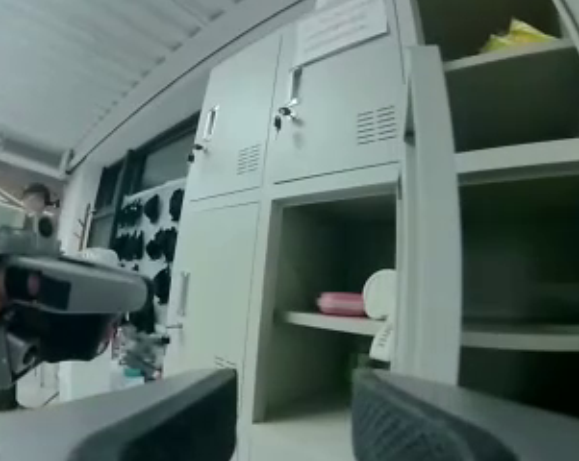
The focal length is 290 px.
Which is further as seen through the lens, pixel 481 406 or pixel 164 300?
pixel 164 300

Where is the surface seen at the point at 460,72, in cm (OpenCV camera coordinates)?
(30.2, -28.1, 42.9)

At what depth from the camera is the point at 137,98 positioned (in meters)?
2.451

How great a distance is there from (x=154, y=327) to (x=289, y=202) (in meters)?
2.205

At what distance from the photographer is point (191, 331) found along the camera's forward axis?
62.6cm

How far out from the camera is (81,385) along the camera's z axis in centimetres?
151.0

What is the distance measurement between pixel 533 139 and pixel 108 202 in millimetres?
4153

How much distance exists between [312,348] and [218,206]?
0.389 metres

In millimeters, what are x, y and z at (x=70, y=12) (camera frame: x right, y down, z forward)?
(-1603, -1580, 1510)

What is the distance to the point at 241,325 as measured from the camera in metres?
0.533

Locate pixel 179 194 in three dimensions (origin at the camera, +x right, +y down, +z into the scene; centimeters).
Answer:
(-89.0, -28.8, 226.3)

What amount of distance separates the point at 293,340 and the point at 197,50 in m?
2.116

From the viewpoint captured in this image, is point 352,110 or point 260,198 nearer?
point 352,110

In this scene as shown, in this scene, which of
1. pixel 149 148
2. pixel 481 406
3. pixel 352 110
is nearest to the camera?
pixel 481 406

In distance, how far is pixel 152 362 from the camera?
7.853ft

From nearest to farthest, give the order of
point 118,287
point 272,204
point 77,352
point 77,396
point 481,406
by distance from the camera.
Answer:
point 481,406, point 118,287, point 77,352, point 272,204, point 77,396

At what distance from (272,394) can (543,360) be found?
61.0cm

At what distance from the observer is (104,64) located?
2.117 metres

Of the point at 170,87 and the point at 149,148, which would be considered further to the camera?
the point at 149,148

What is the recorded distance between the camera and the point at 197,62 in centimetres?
186.6

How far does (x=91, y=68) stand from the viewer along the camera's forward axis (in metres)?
2.141

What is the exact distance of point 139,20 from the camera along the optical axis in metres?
1.683

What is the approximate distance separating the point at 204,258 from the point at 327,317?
1.044 feet
